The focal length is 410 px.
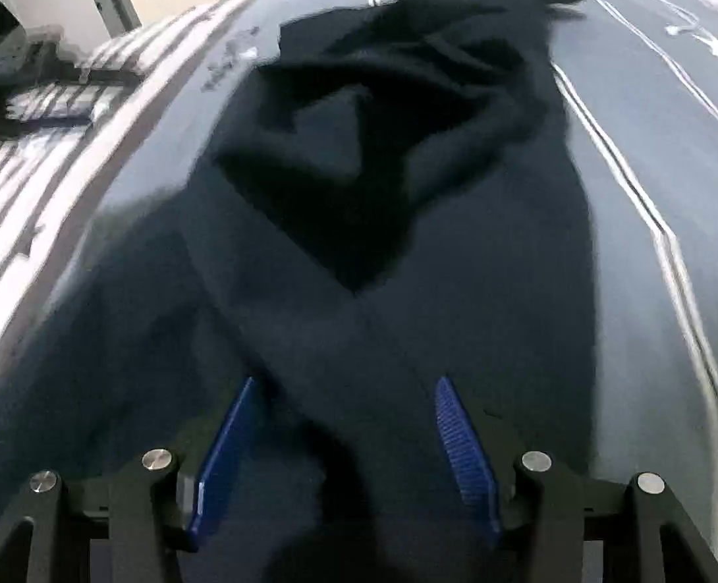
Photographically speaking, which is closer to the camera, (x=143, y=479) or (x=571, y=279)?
(x=143, y=479)

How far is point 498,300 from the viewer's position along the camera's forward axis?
0.528 feet

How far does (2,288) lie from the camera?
0.22 m

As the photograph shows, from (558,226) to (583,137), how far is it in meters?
0.08

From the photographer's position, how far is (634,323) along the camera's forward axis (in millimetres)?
139

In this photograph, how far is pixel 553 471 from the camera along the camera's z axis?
7.4cm

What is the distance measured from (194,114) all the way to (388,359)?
272 millimetres

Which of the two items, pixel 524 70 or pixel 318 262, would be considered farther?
pixel 524 70

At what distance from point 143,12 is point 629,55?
167.1 cm

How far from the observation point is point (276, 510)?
0.13 metres

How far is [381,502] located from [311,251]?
0.11 metres

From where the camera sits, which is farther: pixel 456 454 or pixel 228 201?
pixel 228 201

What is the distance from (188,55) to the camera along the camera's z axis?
16.40 inches

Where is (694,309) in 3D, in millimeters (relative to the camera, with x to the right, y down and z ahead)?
(150, 10, 135)

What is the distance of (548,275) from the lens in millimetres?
163

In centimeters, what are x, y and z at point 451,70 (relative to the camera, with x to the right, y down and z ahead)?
(5.9, -13.7, 22.2)

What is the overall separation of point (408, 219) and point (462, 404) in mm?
104

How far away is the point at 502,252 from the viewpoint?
0.564 ft

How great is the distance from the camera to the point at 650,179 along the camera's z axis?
0.588ft

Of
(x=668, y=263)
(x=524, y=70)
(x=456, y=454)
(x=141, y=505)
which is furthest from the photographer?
(x=524, y=70)

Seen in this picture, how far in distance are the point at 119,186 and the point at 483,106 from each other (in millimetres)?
259

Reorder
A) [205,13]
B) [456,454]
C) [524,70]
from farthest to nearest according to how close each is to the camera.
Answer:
[205,13] > [524,70] > [456,454]

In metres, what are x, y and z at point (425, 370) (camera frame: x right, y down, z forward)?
(0.025, 0.030, 0.149)
